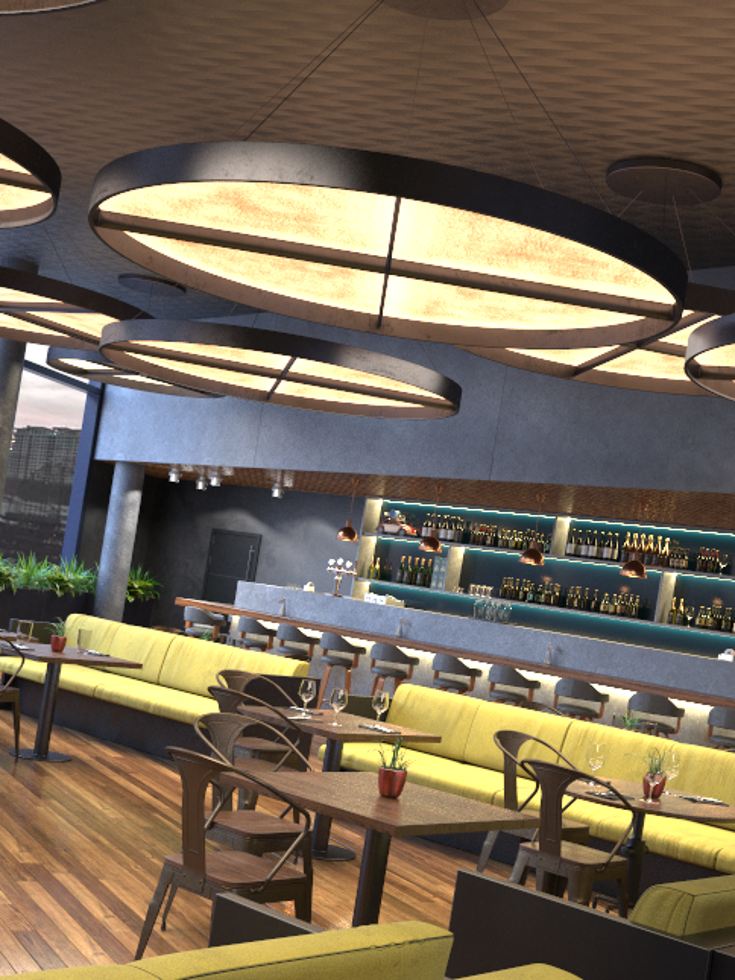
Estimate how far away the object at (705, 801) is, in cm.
669.3
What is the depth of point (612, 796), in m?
6.343
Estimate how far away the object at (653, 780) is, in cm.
634.7
